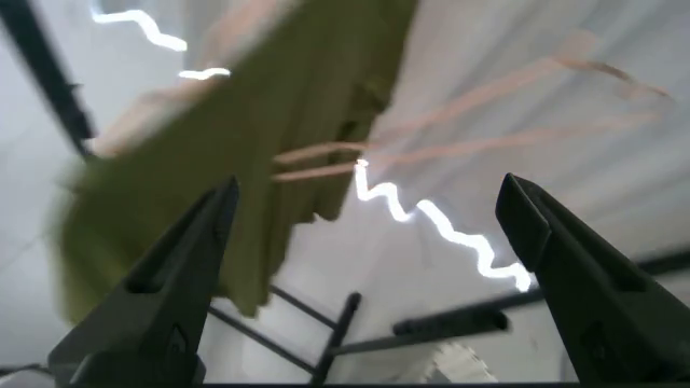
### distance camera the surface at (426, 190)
1.295 m.

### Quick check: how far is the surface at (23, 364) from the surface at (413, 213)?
1.243 m.

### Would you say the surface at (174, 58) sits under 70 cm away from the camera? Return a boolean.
False

